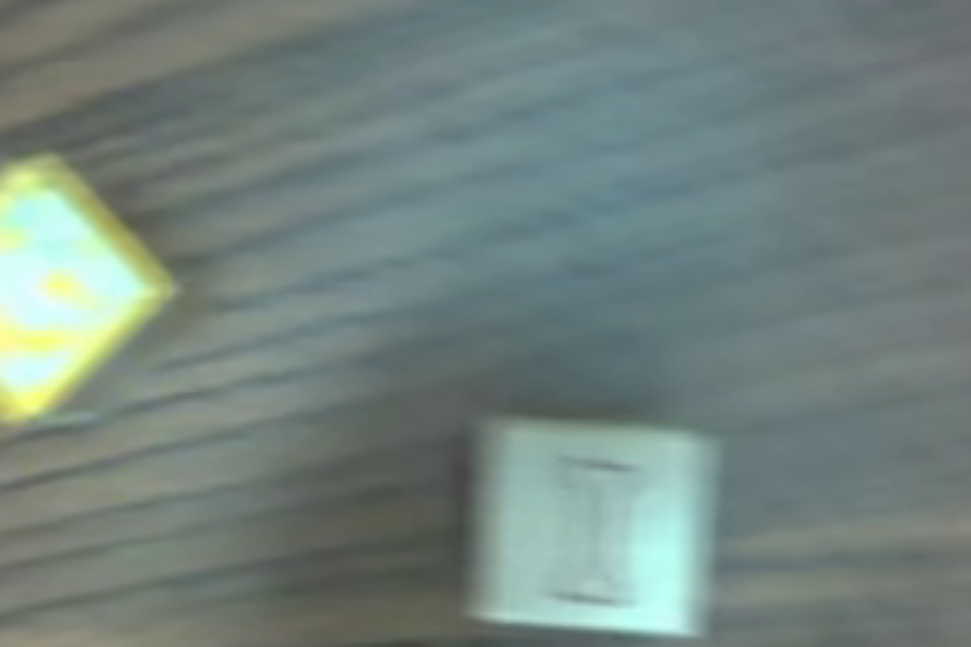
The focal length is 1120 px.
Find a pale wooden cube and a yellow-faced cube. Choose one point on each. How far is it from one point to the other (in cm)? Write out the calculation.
Pale wooden cube: at (593, 490), depth ~ 15.9 cm
Yellow-faced cube: at (29, 290), depth ~ 16.5 cm
Offset in the image plane ~ 8.7 cm
Depth offset = 16.5 - 15.9 = 0.6 cm
Distance = sqrt(offset in the image plane**2 + depth offset**2) = sqrt(8.7**2 + 0.6**2) = 8.7 cm
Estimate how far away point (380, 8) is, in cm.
18.8
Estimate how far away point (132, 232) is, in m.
0.194
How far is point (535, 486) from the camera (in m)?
0.160
